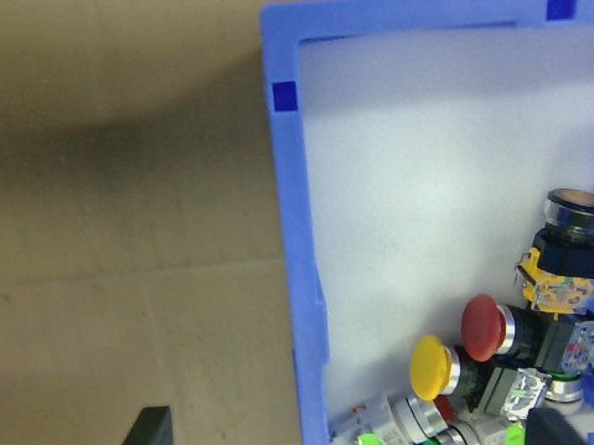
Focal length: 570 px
I want to know how far point <573, 413> is from the camera. (in centimetres) Leave out the unit.
34.9
I want to know how far point <130, 208> is from the camera. (in centimetres) Leave out the unit.
34.3
I want to know how far point <82, 274> is from the camera. (in centimetres) Leave out the unit.
35.4
I want to know how far point <182, 422> is from the camera. (in centimetres) Leave out the unit.
39.0
